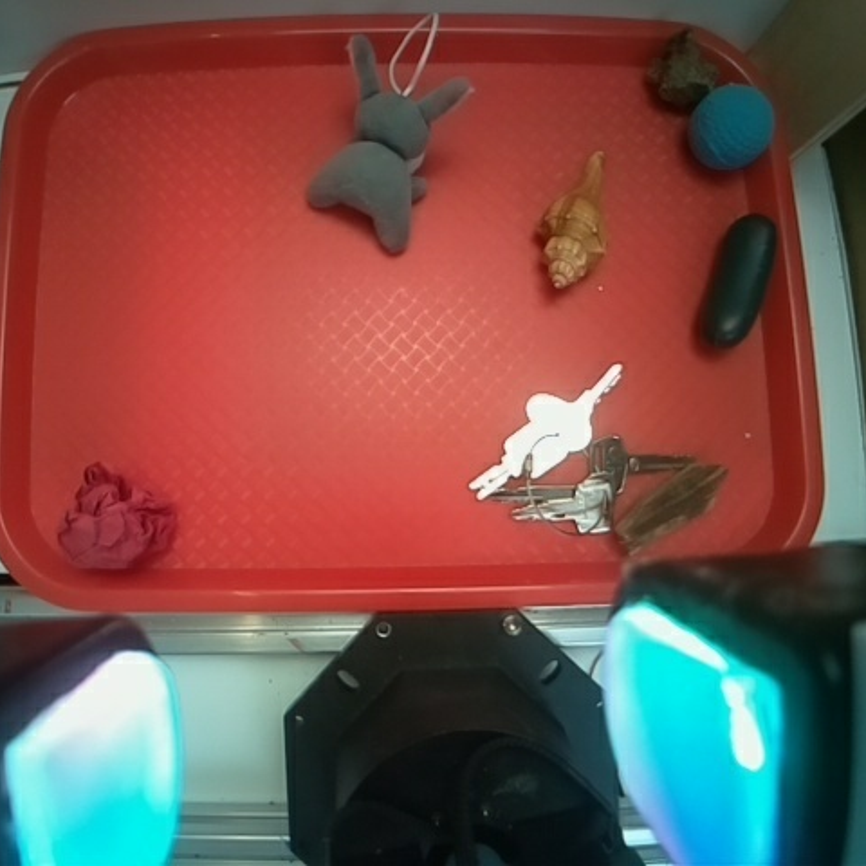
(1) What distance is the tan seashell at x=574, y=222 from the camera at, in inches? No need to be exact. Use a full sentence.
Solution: The estimated depth of the tan seashell at x=574, y=222 from the camera is 11 in.
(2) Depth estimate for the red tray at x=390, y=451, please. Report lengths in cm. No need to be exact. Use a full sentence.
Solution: Looking through the camera, the red tray at x=390, y=451 is about 30 cm away.
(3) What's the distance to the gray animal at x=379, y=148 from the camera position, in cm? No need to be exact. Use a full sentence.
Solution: From the viewpoint of this photo, the gray animal at x=379, y=148 is 28 cm away.
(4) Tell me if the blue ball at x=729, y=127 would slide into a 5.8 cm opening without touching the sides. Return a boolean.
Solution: True
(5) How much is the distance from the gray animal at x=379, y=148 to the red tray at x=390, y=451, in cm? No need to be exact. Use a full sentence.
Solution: A straight line from the gray animal at x=379, y=148 to the red tray at x=390, y=451 would be 15 cm long.
